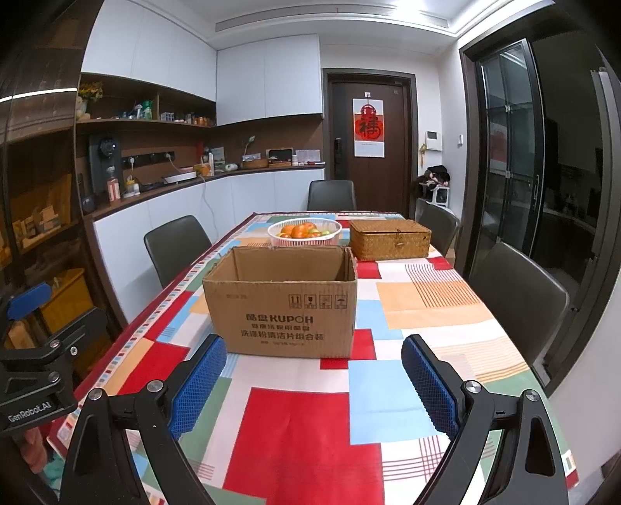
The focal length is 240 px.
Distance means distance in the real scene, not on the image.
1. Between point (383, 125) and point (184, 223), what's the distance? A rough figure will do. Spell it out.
Two hundred twenty-three centimetres.
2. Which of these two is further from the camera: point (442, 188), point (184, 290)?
Point (442, 188).
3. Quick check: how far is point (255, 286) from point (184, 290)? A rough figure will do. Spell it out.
Thirty-nine centimetres.
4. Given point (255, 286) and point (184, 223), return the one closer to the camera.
Point (255, 286).
